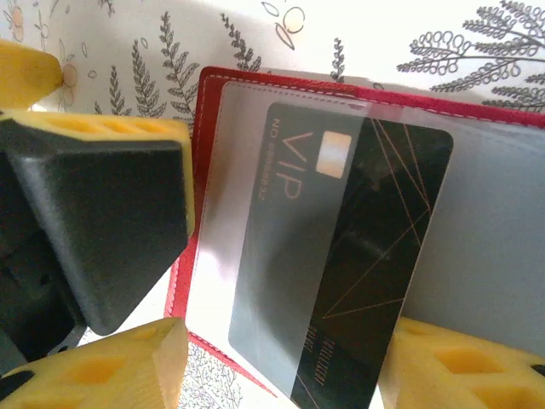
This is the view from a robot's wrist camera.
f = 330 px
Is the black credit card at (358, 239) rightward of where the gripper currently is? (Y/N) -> Y
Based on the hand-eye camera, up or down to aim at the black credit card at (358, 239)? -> Up
